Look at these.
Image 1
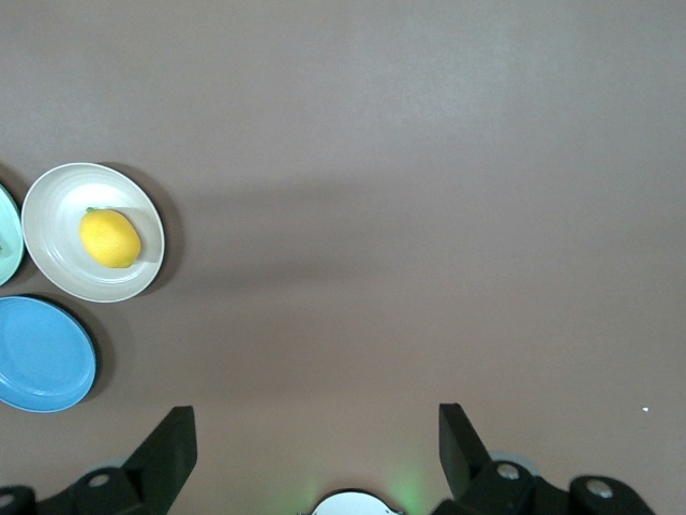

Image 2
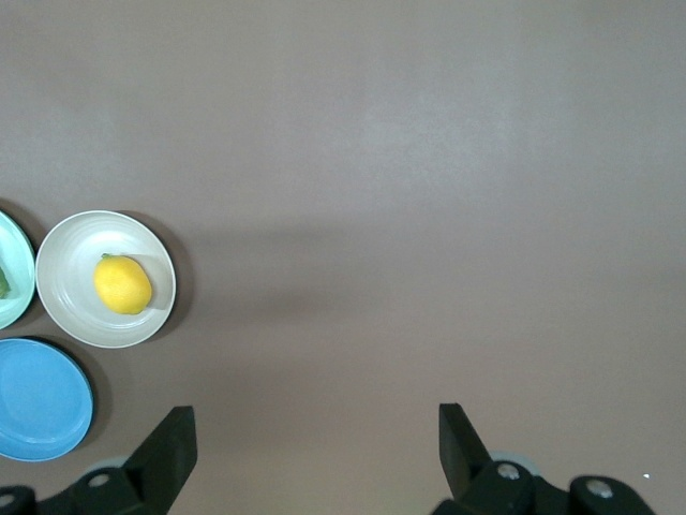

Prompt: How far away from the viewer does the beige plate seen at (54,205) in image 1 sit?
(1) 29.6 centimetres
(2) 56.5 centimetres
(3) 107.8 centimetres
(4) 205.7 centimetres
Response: 2

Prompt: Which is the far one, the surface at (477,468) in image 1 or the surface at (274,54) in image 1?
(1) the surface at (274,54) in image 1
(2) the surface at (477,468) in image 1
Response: 1

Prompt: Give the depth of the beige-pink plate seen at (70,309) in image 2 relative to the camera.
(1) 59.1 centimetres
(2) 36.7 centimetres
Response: 1

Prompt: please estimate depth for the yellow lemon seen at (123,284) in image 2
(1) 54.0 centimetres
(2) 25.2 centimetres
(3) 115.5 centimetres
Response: 1

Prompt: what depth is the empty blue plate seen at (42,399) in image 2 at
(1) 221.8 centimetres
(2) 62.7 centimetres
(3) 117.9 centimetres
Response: 2

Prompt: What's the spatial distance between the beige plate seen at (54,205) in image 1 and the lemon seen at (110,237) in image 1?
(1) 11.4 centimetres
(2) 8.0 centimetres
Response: 1

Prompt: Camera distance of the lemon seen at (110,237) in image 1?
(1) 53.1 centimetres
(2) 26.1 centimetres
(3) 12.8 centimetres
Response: 1

